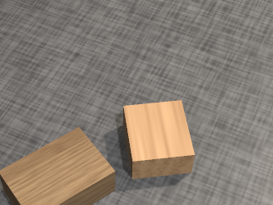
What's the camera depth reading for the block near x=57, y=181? 12.8 inches
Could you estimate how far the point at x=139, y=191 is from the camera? 13.7 inches
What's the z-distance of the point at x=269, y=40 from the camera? 16.8 inches
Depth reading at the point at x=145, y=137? 13.7 inches
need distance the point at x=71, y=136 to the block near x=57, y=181 1.2 inches
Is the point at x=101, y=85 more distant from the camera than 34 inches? nope
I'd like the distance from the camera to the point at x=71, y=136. 13.6 inches
